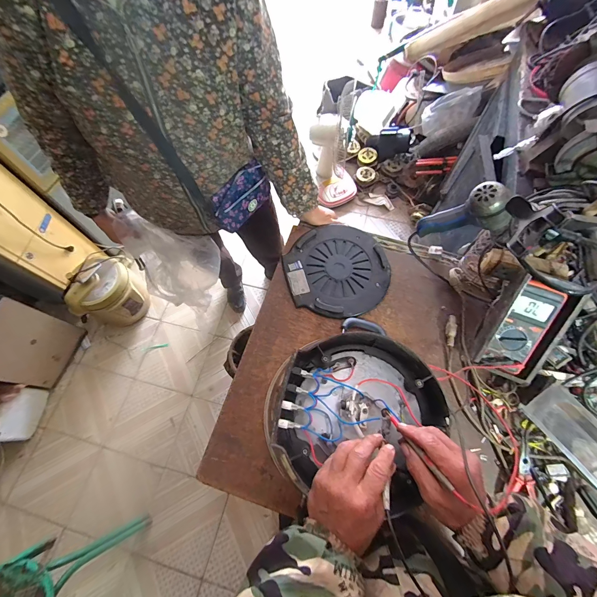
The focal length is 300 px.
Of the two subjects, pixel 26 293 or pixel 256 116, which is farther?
pixel 26 293

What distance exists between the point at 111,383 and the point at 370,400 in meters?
1.292

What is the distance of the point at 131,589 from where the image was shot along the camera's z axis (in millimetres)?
1063

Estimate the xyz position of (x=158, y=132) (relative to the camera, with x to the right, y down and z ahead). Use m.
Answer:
(-0.254, -0.303, 0.552)

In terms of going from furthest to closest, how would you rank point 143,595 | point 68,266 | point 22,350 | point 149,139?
1. point 68,266
2. point 22,350
3. point 143,595
4. point 149,139

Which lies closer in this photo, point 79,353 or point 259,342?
point 259,342

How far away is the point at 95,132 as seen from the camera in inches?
21.24

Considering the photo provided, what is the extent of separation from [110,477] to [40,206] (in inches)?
43.72

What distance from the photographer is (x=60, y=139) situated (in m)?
0.623

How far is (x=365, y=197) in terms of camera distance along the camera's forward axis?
1769mm

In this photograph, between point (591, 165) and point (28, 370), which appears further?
point (28, 370)

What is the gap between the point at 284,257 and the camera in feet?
2.352

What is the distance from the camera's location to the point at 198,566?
1.116 metres

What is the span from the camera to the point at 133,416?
130.5 centimetres

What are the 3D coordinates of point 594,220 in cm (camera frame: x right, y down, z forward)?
(46.2, -12.2, 47.2)

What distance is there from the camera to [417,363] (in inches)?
18.76

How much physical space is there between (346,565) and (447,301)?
0.539m

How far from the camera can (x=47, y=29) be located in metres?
0.437

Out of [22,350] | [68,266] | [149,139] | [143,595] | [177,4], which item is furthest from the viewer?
[68,266]

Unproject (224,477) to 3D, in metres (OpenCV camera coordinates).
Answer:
(-0.135, 0.329, 0.557)

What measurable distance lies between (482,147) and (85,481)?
1.877 meters

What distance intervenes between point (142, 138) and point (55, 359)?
3.879 feet

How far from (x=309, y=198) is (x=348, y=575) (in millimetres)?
663
